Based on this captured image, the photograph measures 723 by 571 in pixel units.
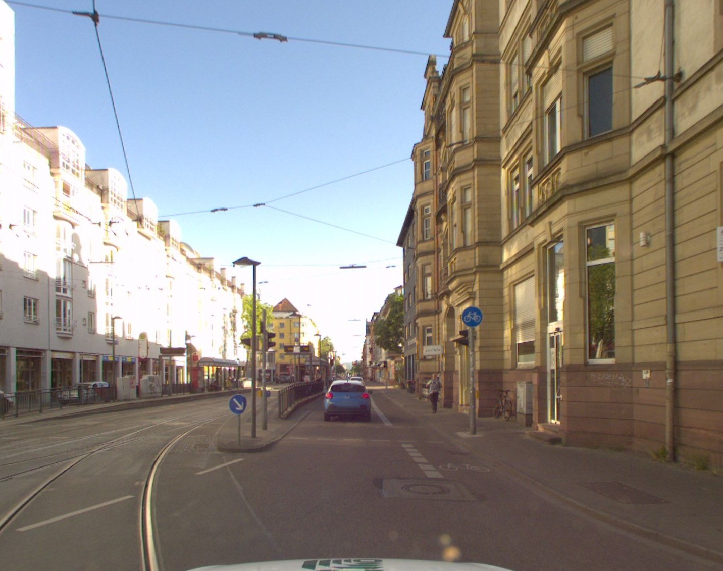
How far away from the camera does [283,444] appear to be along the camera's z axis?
31.3 ft

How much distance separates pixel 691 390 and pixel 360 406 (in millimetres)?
10160

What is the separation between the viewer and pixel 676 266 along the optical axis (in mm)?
9071

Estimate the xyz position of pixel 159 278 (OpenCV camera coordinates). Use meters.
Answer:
(-21.18, -0.59, 50.74)

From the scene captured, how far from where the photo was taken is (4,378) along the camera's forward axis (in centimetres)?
3016

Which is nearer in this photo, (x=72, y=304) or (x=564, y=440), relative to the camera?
(x=564, y=440)

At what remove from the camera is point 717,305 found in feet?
26.4

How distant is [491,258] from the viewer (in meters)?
19.0

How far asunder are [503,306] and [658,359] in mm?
9557

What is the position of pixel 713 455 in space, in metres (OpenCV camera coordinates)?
(5.49, 2.64, 7.64)

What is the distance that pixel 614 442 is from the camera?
373 inches

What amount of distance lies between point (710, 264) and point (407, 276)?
40.5 metres

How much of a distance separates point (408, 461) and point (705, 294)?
550 cm

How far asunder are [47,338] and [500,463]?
3220 centimetres

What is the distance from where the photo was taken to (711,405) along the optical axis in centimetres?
787

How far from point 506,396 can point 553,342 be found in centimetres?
624

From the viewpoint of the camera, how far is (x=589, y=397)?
10267 millimetres

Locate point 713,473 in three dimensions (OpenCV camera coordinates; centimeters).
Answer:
(469, 249, 649)

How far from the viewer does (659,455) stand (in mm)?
7969

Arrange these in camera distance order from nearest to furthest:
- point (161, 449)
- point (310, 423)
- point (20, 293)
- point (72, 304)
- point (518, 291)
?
point (161, 449) → point (310, 423) → point (518, 291) → point (20, 293) → point (72, 304)

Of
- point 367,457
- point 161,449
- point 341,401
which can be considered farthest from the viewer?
point 341,401

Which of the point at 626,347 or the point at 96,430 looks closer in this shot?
the point at 626,347

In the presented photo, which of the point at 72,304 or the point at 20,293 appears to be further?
the point at 72,304
